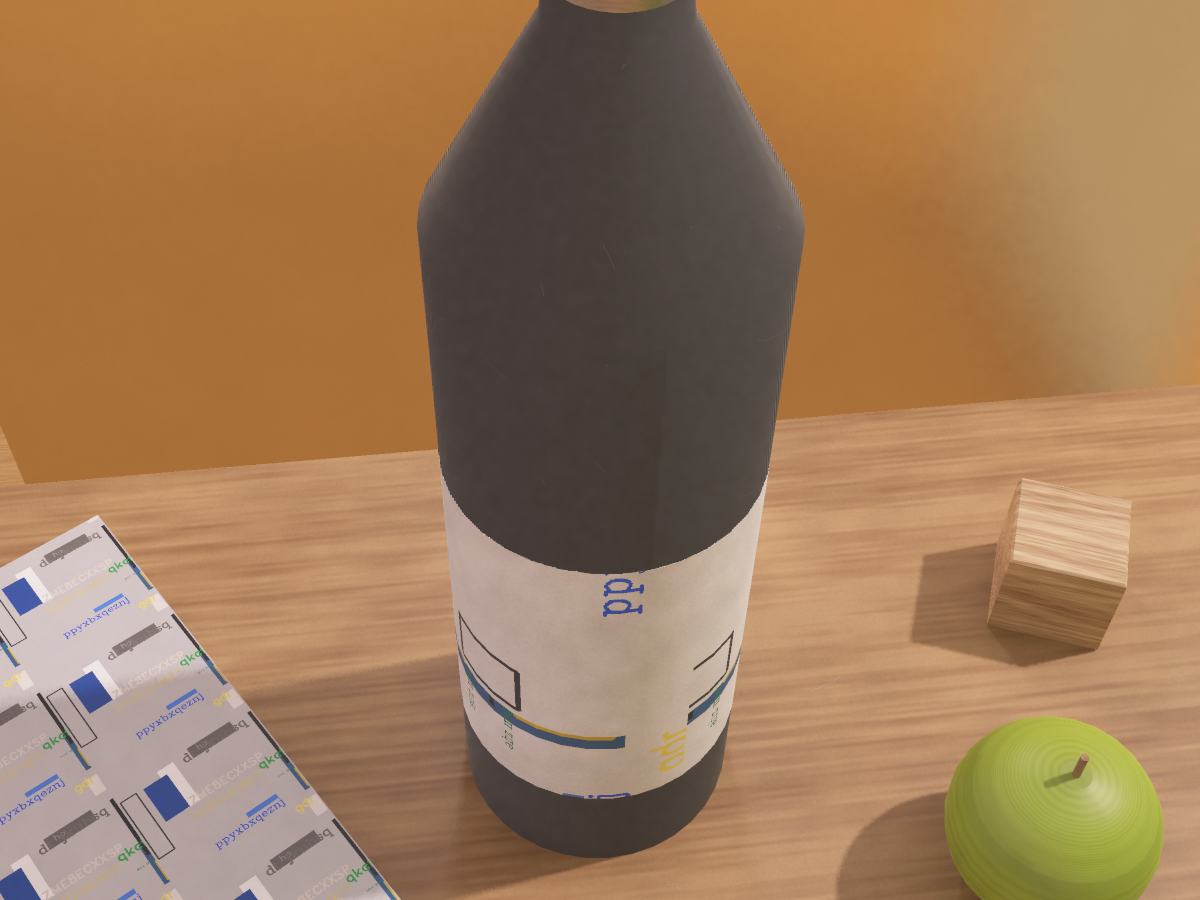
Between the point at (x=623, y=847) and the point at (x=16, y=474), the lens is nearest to the point at (x=623, y=847).
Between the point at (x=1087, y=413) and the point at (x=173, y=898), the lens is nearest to the point at (x=173, y=898).
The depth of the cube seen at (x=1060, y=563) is fifty-three centimetres.
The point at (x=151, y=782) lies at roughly forty-nine centimetres from the camera.
